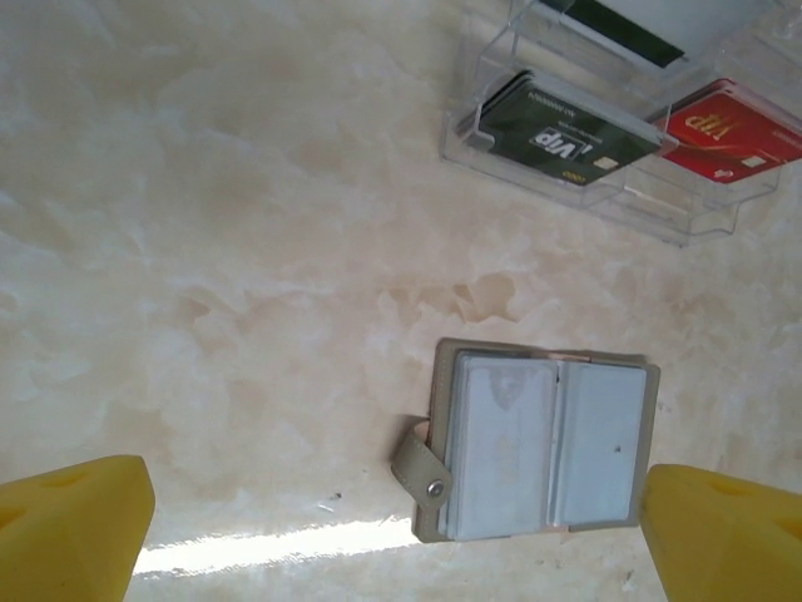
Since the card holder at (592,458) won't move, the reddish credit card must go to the left in the image to meet it.
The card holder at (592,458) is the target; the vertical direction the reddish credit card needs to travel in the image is down.
